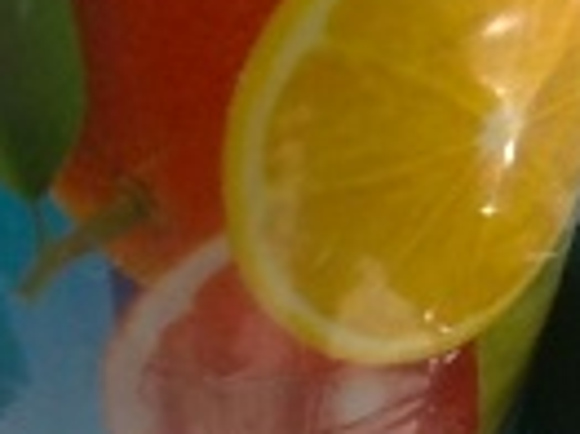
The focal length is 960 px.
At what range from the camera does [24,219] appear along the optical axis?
6.7 centimetres

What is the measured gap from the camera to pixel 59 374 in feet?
0.241

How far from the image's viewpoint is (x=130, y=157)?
0.063m

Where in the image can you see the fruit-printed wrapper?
[276, 192]

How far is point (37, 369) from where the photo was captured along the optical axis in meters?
0.074
